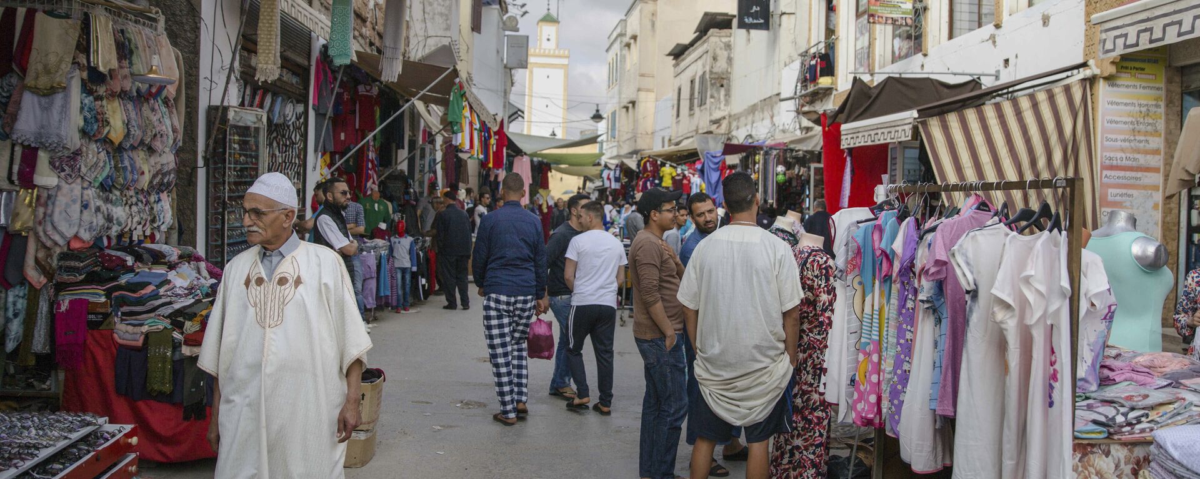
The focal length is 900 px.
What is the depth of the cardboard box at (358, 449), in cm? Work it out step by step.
Endpoints: (359, 430), (359, 468)
True size ≈ 22.8 cm
Size in pixels = 468 − 430 = 38 px
Distance from the camera = focal length × true size / size in pixels = 900 × 22.8 / 38 = 540.0 cm
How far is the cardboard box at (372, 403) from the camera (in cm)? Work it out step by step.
Endpoints: (373, 378), (365, 431)
True size ≈ 32.1 cm
Size in pixels = √((373 − 365)² + (431 − 378)²) = 54 px
Distance from the camera = focal length × true size / size in pixels = 900 × 32.1 / 54 = 535.0 cm
